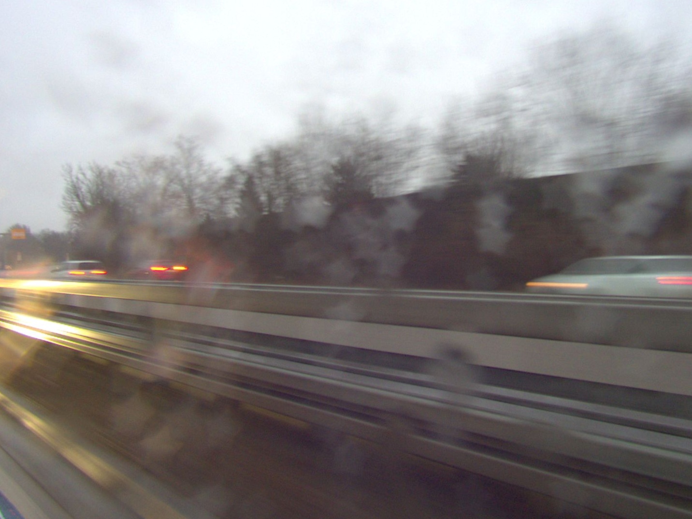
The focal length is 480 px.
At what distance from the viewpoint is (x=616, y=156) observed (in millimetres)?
19759

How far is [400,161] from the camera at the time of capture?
26.7 meters

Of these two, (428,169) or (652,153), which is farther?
(428,169)

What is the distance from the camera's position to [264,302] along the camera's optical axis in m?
17.6

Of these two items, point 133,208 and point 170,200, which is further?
point 133,208

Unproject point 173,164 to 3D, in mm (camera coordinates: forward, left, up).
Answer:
(43405, 15143, 8138)

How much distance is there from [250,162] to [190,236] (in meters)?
9.97

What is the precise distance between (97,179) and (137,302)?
6238 centimetres

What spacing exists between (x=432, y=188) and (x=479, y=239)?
8636 mm

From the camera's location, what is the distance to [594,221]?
2128 centimetres

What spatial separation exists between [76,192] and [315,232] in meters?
54.2

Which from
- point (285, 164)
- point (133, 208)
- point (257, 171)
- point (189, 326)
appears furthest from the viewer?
point (133, 208)

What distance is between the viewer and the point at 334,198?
1225 inches

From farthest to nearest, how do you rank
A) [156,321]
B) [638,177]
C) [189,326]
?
[638,177] > [156,321] > [189,326]

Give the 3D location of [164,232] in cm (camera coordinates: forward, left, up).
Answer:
(4290, 1580, 231)

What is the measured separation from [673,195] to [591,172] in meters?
3.49

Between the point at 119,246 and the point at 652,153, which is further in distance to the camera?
the point at 119,246

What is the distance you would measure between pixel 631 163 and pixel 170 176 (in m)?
38.1

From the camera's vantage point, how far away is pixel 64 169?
70.7 meters

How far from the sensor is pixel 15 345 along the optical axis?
842 cm

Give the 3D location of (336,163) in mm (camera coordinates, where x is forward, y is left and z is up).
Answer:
(28041, 541, 5451)

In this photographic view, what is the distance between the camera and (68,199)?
68.9 meters

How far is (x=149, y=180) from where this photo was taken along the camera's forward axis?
5322 cm
